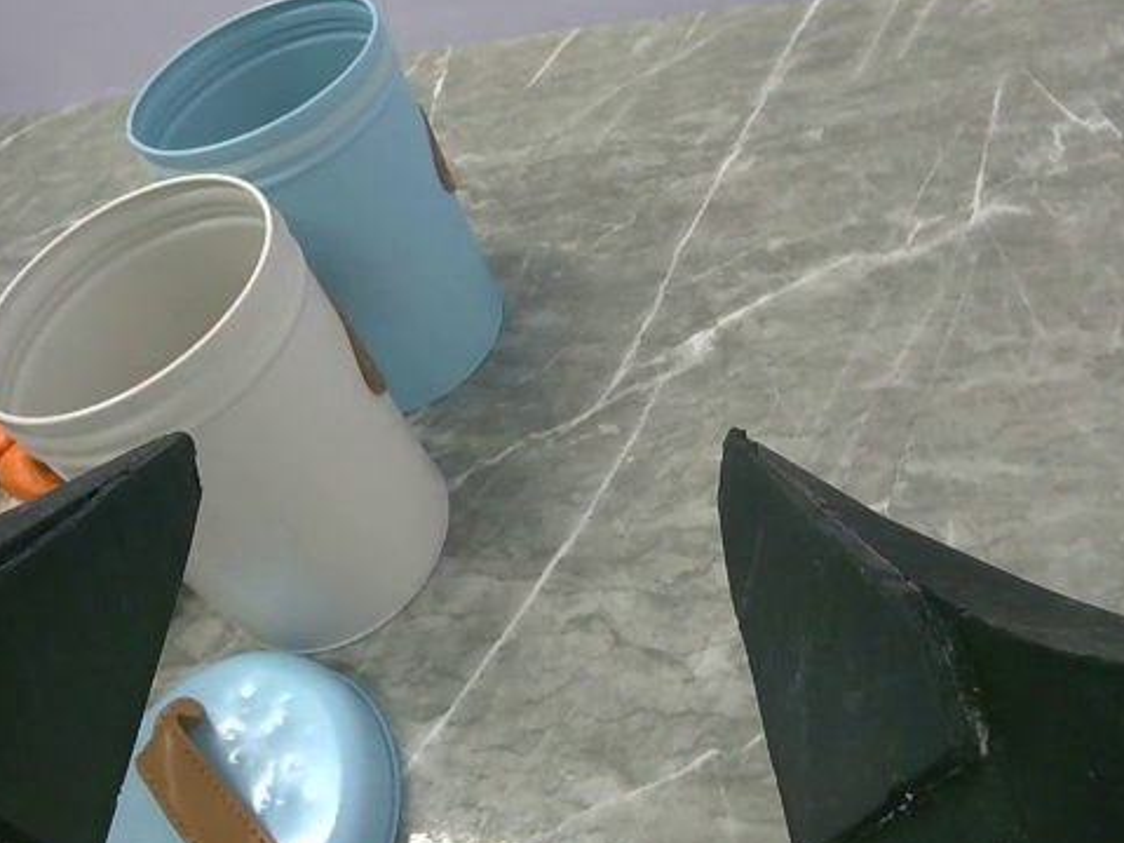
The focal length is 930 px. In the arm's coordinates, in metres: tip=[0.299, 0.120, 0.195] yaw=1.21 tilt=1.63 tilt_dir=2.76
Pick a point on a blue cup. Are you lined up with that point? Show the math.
Blue cup: at (390, 250)
Going straight down, the gripper lands at: (674, 815)
Error right in the image ≈ -0.073 m
Error up in the image ≈ 0.195 m
Image right, in the arm's axes = (cos(yaw), sin(yaw)) = (cos(1.21), sin(1.21)) = (0.353, 0.936)
Image up, in the arm's axes = (-sin(yaw), cos(yaw)) = (-0.936, 0.353)
Move = error right × image right + error up × image up = -0.073 × (0.353, 0.936) + 0.195 × (-0.936, 0.353) = (-0.208, 0.001) m
Target = tip + move = (0.299, 0.120) + (-0.208, 0.001) = (0.091, 0.121) m
Distance to move = √((-0.208)² + 0.001²) = 0.208 m
Lined up (within 0.02 m)? 0.208 ≥ 0.02, so no
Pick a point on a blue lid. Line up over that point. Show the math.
Blue lid: at (292, 731)
Going straight down, the gripper lands at: (674, 815)
Error right in the image ≈ -0.120 m
Error up in the image ≈ 0.029 m
Image right, in the arm's axes = (cos(yaw), sin(yaw)) = (cos(1.21), sin(1.21)) = (0.353, 0.936)
Image up, in the arm's axes = (-sin(yaw), cos(yaw)) = (-0.936, 0.353)
Move = error right × image right + error up × image up = -0.120 × (0.353, 0.936) + 0.029 × (-0.936, 0.353) = (-0.070, -0.102) m
Target = tip + move = (0.299, 0.120) + (-0.070, -0.102) = (0.229, 0.018) m
Distance to move = √((-0.070)² + (-0.102)²) = 0.124 m
Lined up to begin with (within 0.02 m)? 0.124 ≥ 0.02, so no
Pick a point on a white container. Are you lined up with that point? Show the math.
White container: at (177, 313)
Going straight down, the gripper lands at: (674, 815)
Error right in the image ≈ -0.146 m
Error up in the image ≈ 0.158 m
Image right, in the arm's axes = (cos(yaw), sin(yaw)) = (cos(1.21), sin(1.21)) = (0.353, 0.936)
Image up, in the arm's axes = (-sin(yaw), cos(yaw)) = (-0.936, 0.353)
Move = error right × image right + error up × image up = -0.146 × (0.353, 0.936) + 0.158 × (-0.936, 0.353) = (-0.199, -0.081) m
Target = tip + move = (0.299, 0.120) + (-0.199, -0.081) = (0.100, 0.039) m
Distance to move = √((-0.199)² + (-0.081)²) = 0.215 m
Lined up (within 0.02 m)? 0.215 ≥ 0.02, so no
